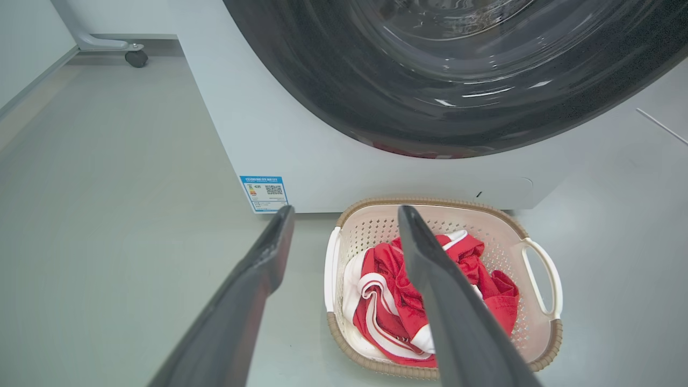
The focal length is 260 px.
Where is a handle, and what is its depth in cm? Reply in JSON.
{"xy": [333, 245], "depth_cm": 36.7}
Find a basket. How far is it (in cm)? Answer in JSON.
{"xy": [366, 227], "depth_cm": 45.5}
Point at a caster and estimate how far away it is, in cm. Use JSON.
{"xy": [135, 57], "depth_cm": 90.7}
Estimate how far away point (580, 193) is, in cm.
69.0
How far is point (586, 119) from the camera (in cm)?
33.2
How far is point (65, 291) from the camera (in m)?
0.45
